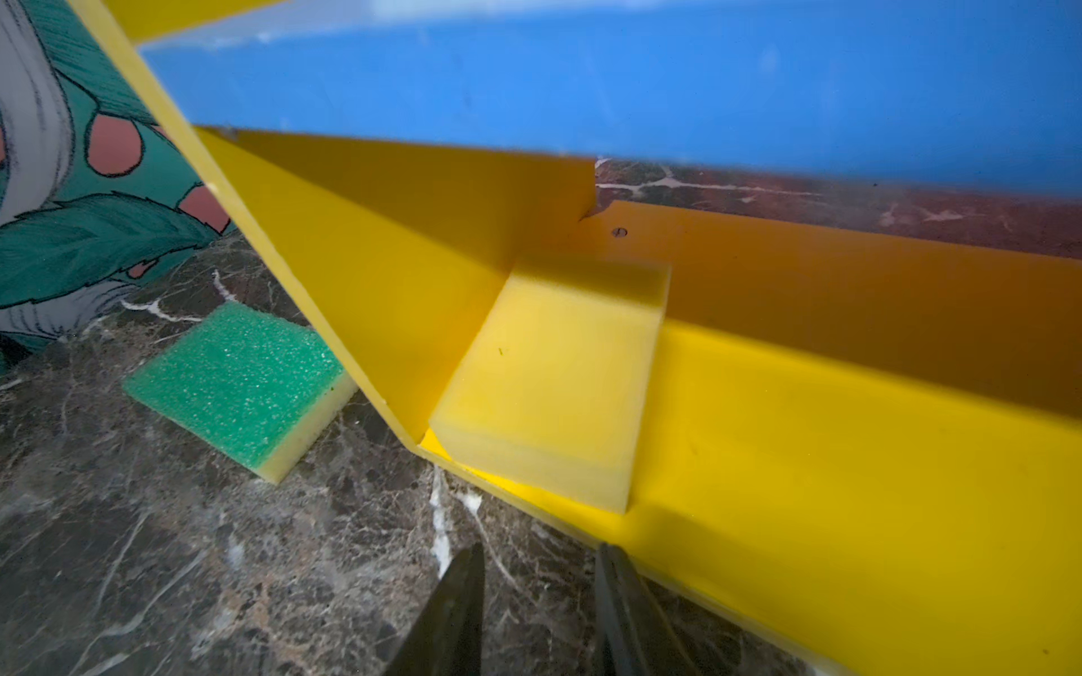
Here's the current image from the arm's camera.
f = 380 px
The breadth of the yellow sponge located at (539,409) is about 69 mm.
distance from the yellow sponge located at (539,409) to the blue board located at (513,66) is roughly 104 mm
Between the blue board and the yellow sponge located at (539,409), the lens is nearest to the blue board.
